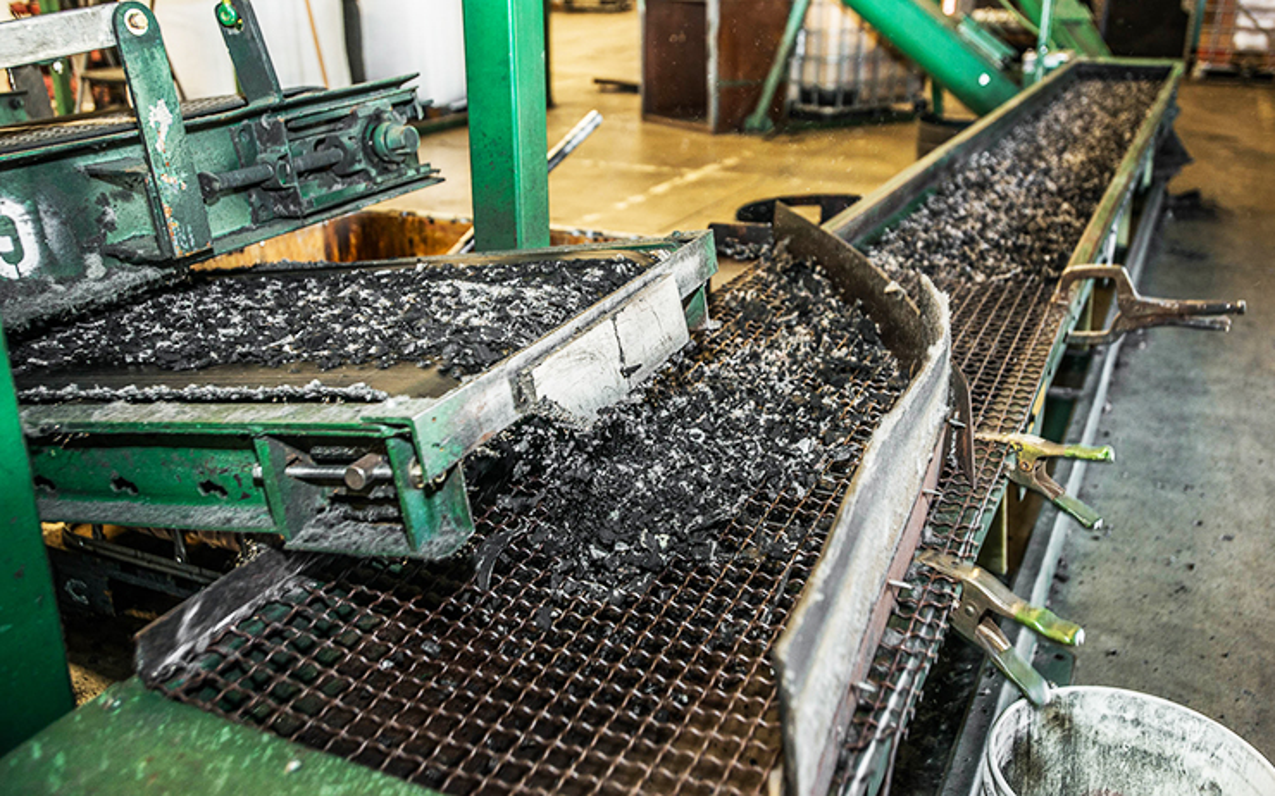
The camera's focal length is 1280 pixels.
Prompt: Confirm or deny: the conveyor belt at <989, 357> is wider than 0.28 meters.
Response: Yes.

